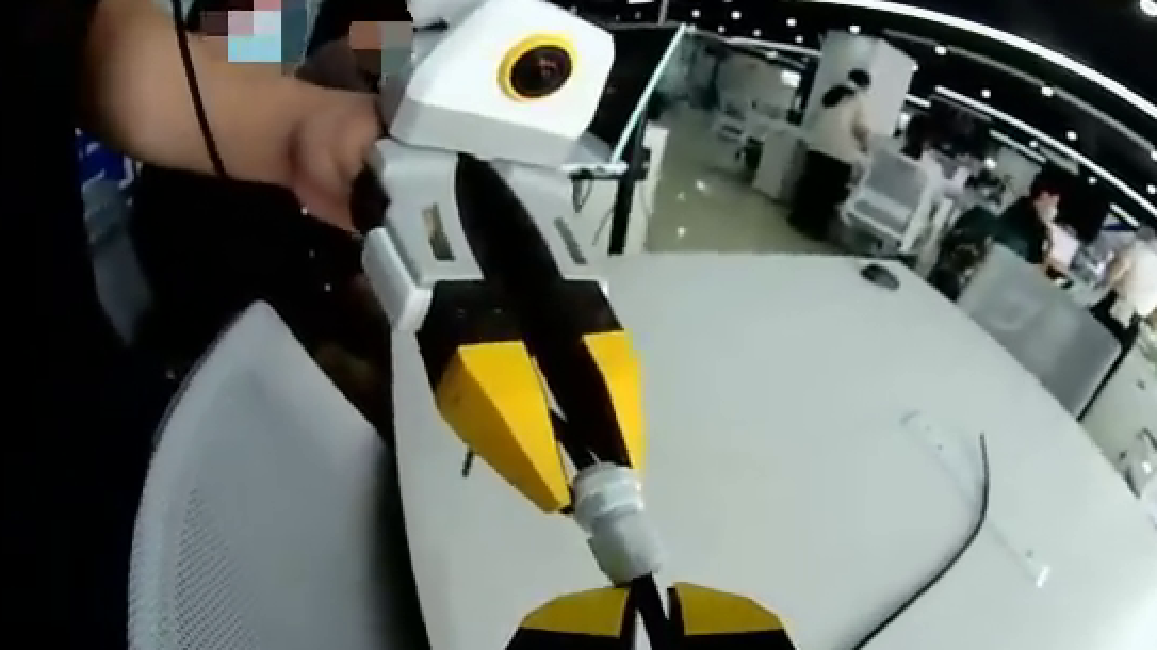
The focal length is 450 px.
[request] The gland at (x=612, y=508) less wide than 4 centimeters? True or false?
[reply] true
